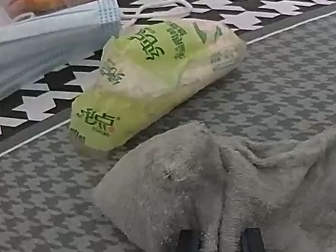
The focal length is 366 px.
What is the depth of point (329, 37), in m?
0.22
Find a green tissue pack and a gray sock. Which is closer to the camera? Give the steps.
Green tissue pack: at (157, 83), depth ≈ 14.6 cm
Gray sock: at (246, 196), depth ≈ 12.4 cm
Depths: 12.4 < 14.6
Answer: gray sock
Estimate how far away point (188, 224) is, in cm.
12.2
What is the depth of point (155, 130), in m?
0.17
